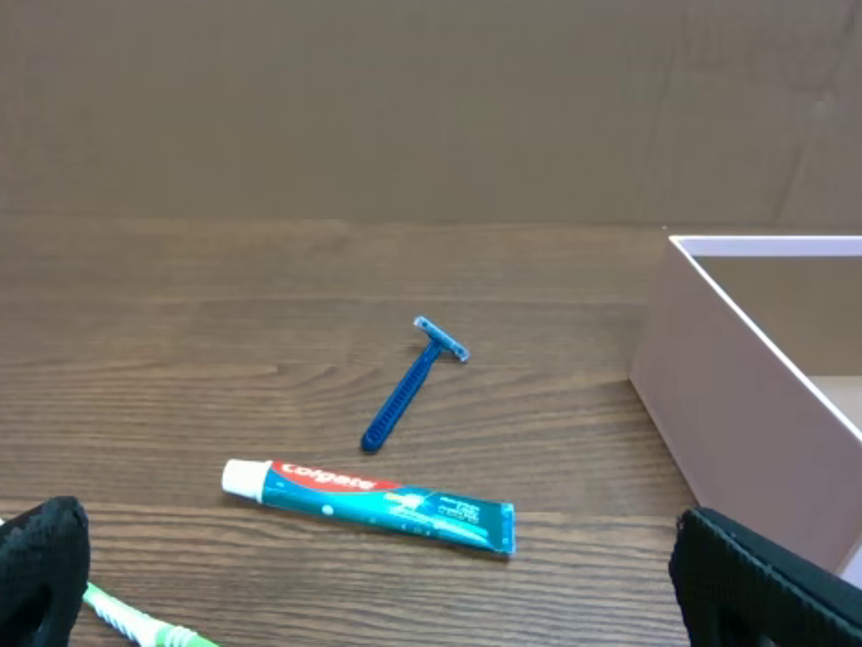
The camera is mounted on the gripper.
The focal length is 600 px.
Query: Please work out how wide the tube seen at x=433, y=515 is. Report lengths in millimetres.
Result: 21 mm
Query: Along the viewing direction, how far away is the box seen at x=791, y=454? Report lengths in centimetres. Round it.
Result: 23 cm
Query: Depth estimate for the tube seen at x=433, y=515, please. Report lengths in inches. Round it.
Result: 11 in
